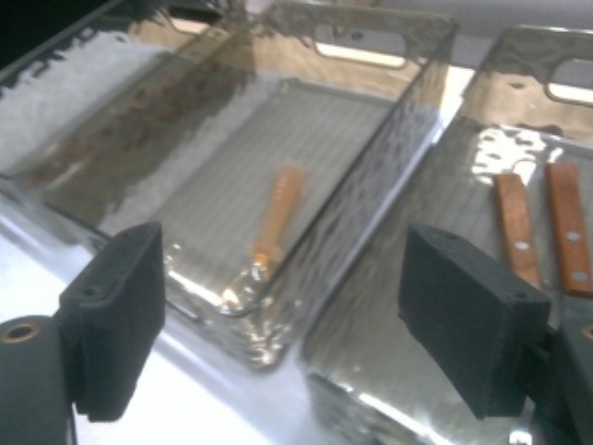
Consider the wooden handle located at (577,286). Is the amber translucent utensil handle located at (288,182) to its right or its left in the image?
left
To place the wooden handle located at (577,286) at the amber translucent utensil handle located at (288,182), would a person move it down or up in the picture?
up
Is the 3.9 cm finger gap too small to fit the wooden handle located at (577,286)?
no
